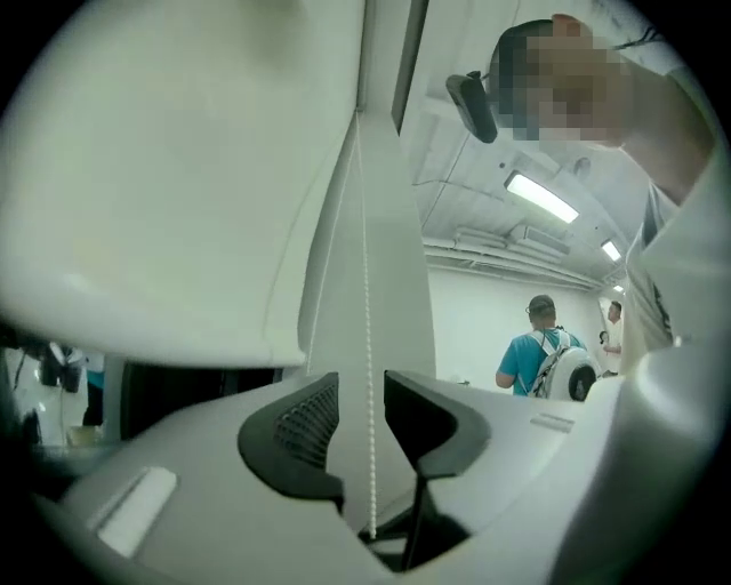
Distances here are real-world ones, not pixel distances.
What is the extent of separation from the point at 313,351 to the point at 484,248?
2.356 meters

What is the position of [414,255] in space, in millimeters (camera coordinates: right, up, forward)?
(98, 68, 320)

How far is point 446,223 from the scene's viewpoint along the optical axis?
77.81 inches

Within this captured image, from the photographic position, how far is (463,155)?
1.186 metres

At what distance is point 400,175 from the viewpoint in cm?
43.5

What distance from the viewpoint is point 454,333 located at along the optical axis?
1920 mm

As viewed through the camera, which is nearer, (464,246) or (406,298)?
(406,298)

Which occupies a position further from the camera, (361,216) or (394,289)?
(361,216)

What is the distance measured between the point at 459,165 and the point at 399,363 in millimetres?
1856

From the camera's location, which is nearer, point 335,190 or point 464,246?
point 335,190

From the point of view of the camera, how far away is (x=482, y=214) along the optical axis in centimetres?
174.6

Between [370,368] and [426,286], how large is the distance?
6.63 inches

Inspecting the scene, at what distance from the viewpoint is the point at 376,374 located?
233mm

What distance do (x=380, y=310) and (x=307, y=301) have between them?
0.118 m

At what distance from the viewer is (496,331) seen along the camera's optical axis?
6.416 ft

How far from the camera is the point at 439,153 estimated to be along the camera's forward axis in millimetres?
1218

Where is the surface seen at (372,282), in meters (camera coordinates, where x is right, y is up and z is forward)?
(0.017, 0.013, 0.292)
